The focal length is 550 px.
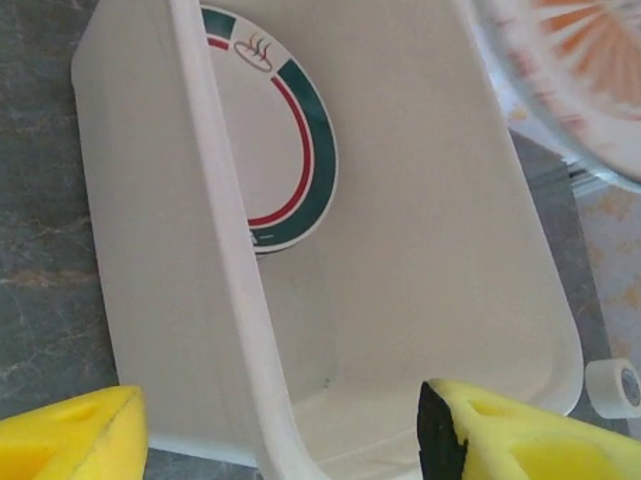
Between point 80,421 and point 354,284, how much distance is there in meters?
0.37

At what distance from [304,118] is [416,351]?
19.2cm

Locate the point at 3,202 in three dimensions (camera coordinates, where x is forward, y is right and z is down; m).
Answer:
(0.311, -0.188, -0.022)

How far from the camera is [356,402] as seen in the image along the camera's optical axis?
0.40 meters

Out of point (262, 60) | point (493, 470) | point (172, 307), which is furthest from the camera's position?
point (262, 60)

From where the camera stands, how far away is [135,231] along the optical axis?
11.09 inches

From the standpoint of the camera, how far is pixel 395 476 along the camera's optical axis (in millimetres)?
216

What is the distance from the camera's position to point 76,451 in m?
0.07

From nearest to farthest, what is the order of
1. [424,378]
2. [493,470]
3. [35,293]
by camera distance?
[493,470]
[35,293]
[424,378]

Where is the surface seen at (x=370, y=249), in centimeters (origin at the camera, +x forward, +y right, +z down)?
(42.5, 3.7, 0.7)

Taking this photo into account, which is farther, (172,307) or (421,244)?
(421,244)

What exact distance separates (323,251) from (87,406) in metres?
0.38

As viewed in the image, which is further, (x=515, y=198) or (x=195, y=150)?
(x=515, y=198)

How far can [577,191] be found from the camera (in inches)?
34.87

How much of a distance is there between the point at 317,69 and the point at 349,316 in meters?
0.20

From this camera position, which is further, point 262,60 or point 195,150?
point 262,60

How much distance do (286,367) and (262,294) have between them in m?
0.23

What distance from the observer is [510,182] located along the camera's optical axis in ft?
1.14

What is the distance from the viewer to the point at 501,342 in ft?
1.15

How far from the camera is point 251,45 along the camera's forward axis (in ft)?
1.33

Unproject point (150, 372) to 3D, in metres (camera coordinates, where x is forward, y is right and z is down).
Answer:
(0.283, -0.088, 0.069)

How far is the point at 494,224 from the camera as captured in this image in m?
0.36

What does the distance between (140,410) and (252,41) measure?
36.2cm
